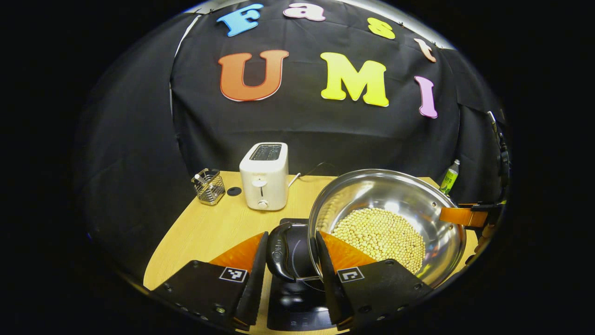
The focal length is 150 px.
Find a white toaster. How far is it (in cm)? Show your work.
Position in the image: (263, 164)
Edge pixels: (241, 176), (286, 176)
Span in the image = 286 - 241 = 45 px
Real span: about 11.4 cm
Distance = focal length * real span / span in the image = 150 * 11.4 / 45 = 38.0 cm
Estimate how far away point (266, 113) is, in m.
0.562
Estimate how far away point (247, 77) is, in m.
0.487
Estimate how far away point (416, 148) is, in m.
0.607
